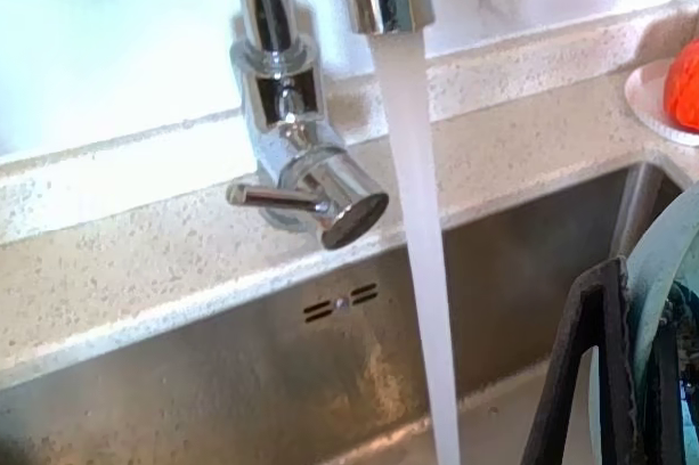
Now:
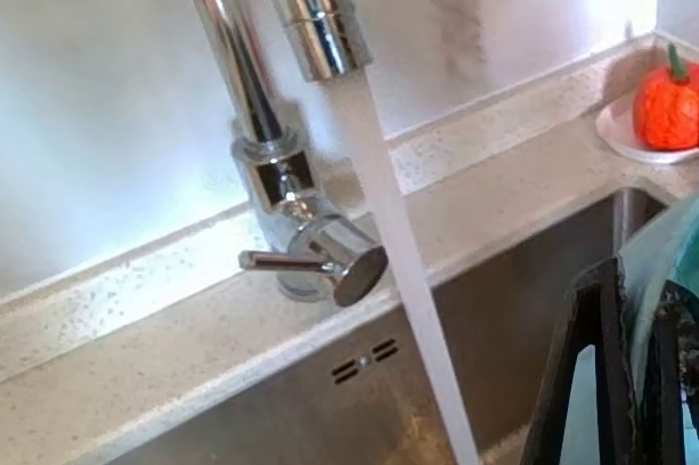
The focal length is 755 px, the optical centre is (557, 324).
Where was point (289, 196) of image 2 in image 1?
[288, 117]
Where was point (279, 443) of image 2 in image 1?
[237, 375]
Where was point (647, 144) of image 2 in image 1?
[674, 120]
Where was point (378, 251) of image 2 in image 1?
[379, 196]
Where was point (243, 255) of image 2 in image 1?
[232, 187]
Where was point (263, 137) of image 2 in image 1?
[270, 46]
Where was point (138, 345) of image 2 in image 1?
[95, 247]
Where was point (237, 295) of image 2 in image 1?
[213, 209]
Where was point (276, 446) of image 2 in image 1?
[233, 377]
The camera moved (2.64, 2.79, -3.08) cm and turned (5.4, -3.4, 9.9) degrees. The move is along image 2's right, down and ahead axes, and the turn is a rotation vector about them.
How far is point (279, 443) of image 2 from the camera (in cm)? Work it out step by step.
Match in image 1: (237, 375)
Lens distortion: small
Without the rotation = (237, 375) rotated by (-5.4, 3.4, -9.9) degrees = (304, 495)
Disparity in y = 495 - 443 = 52 px
Pixels from centre = 495 - 324 = 171 px
Depth = (focal length * move down - pixels from centre * move ahead) / disparity = (755 * 2.79 - 171 * (-3.08)) / 52 = (2106.45 - (-526.68)) / 52 = 2633.13 / 52 = 50.6 cm
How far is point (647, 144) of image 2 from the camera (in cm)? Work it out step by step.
Match in image 1: (674, 120)
Lens distortion: small
Without the rotation = (674, 120) rotated by (-5.4, 3.4, -9.9) degrees = (687, 172)
Disparity in x = 687 - 647 = 40 px
Pixels from centre = 687 - 557 = 130 px
Depth = (focal length * move right - pixels from centre * move ahead) / disparity = (755 * 2.64 - 130 * (-3.08)) / 40 = (1993.2 - (-400.4)) / 40 = 2393.6 / 40 = 59.8 cm
